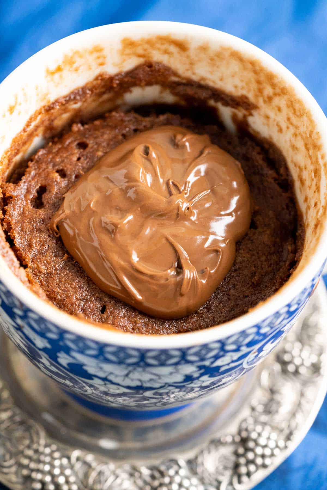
(1) Q: distance between the surface at [168, 90] and the swirl in nutella at [157, 220] (inches)?
Solution: 1.8 inches.
(2) So how far away from us is the surface at [8, 131] in this picture (inches)?
Solution: 8.3 inches.
(3) For the surface at [107, 278] and the surface at [168, 90], whose distance to the camera is larger?
Solution: The surface at [168, 90].
(4) How far is the swirl in nutella at [157, 220] from me, looking through this camera (inches)?
Solution: 8.2 inches.
(5) What distance is the surface at [261, 122] from the camera at (inches)?
Solution: 8.9 inches.
(6) Find the real distance, not the image one, between the surface at [261, 122] and the surface at [8, 131]. (in inches)
Solution: 2.6 inches.
